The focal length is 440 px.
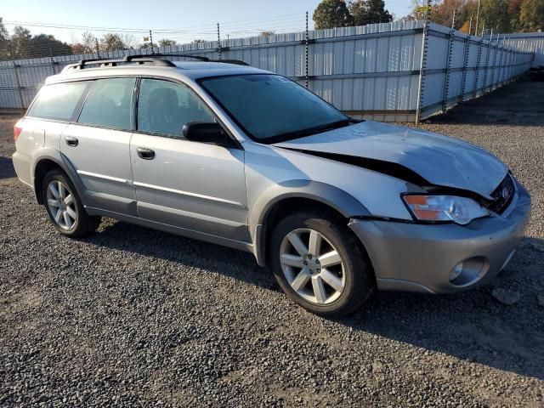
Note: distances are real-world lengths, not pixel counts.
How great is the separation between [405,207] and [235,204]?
1279mm

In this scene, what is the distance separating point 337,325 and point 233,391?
919 millimetres

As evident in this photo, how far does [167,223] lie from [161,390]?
1662 millimetres

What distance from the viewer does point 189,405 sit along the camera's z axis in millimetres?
2377

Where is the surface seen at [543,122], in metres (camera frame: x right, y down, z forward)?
(7.53, -2.25, 12.26)

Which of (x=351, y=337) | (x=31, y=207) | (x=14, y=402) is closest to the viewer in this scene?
(x=14, y=402)

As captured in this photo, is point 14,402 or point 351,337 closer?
point 14,402

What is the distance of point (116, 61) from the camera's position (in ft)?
14.9

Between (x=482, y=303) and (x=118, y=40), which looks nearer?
(x=482, y=303)

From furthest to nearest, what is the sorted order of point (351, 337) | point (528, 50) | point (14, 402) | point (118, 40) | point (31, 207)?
point (528, 50), point (118, 40), point (31, 207), point (351, 337), point (14, 402)

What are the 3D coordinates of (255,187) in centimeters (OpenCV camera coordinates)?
(-12, -12, 319)

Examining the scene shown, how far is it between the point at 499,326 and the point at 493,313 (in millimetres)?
165

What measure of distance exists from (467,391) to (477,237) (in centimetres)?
87

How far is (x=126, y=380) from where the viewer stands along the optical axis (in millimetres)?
2590

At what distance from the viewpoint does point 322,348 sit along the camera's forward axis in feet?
9.22

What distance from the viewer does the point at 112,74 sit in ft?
13.9

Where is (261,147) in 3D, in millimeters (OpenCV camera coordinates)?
(-77, -411, 3215)

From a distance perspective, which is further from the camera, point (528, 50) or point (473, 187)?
point (528, 50)

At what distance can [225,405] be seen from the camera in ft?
7.75

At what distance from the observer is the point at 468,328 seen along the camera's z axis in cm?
295

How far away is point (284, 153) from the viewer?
3.12 meters

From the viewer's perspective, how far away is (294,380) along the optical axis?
2.54 m

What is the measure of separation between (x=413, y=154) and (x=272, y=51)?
11.7m
